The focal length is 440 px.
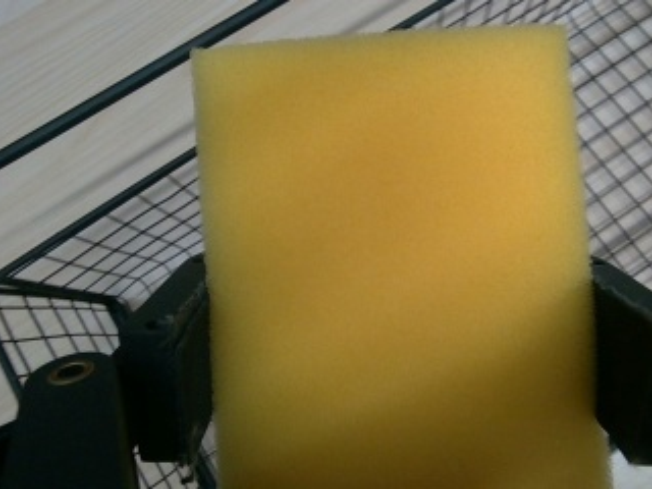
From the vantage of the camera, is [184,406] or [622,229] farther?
[622,229]

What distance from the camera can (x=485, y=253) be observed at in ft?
0.245

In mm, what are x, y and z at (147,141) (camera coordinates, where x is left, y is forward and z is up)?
(95, 243, 55)

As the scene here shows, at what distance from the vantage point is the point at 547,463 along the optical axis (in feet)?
0.249

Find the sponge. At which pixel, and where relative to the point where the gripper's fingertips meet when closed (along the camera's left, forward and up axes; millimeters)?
(394, 253), offset (5, -38, 6)

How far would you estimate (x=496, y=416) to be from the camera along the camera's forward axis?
0.075m

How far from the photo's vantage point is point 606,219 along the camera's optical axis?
0.205m

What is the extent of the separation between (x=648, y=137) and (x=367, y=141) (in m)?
0.208

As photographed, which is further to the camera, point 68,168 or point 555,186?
point 68,168

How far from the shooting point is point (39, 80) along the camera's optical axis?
0.842 ft

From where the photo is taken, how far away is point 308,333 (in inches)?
3.00

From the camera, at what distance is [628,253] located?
0.660ft

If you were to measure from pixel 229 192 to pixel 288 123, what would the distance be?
0.051 feet

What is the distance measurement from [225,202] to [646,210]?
21.5 centimetres

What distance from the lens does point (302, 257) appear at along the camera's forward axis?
76 millimetres

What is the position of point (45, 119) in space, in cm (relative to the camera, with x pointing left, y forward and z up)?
(15.4, 25.2, 6.9)

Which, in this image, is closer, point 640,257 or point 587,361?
point 587,361

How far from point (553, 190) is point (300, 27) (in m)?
0.208
